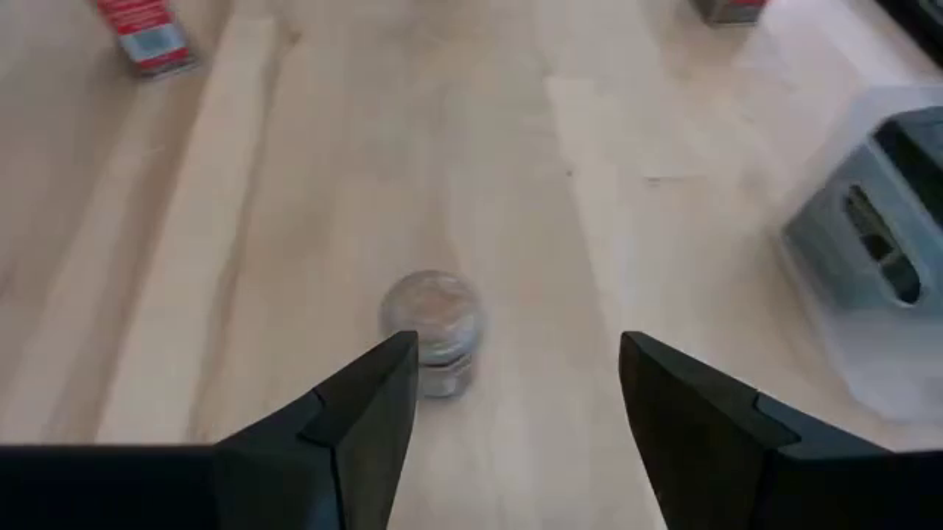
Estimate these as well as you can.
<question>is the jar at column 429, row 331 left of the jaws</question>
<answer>Yes</answer>
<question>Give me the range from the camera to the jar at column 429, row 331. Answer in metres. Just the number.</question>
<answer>0.186</answer>
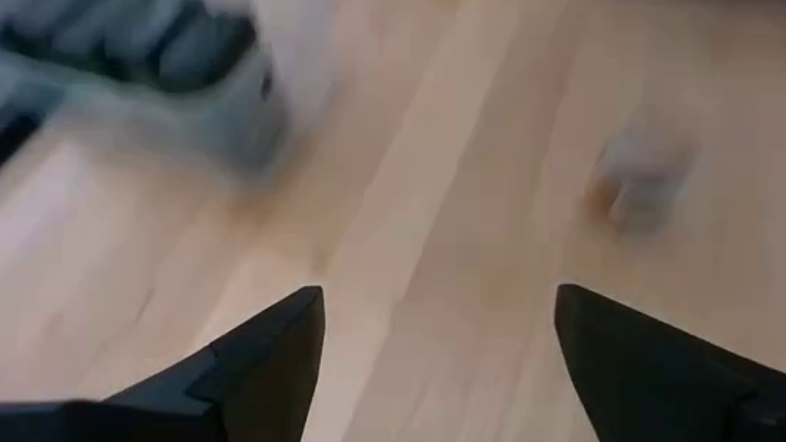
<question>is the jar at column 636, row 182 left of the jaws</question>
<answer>No</answer>
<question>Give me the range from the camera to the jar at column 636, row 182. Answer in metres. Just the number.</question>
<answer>0.271</answer>
